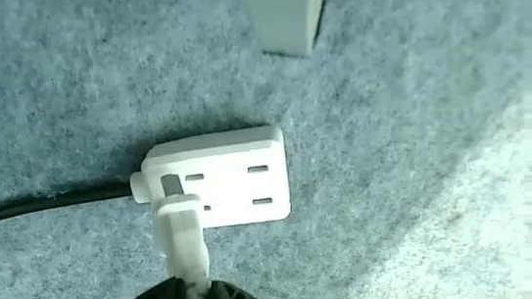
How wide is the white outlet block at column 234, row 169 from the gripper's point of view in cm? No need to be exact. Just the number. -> 3
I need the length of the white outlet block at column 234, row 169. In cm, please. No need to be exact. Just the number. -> 6
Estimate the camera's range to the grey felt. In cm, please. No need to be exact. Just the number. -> 15
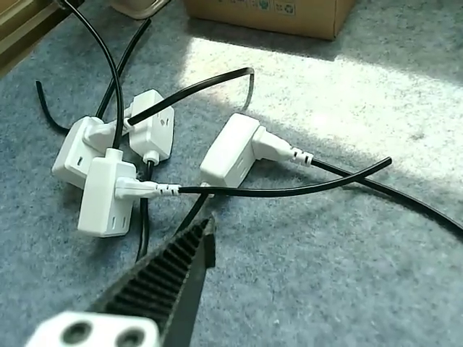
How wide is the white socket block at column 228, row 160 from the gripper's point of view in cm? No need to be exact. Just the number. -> 3
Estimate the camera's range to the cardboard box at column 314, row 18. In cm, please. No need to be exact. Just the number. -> 26
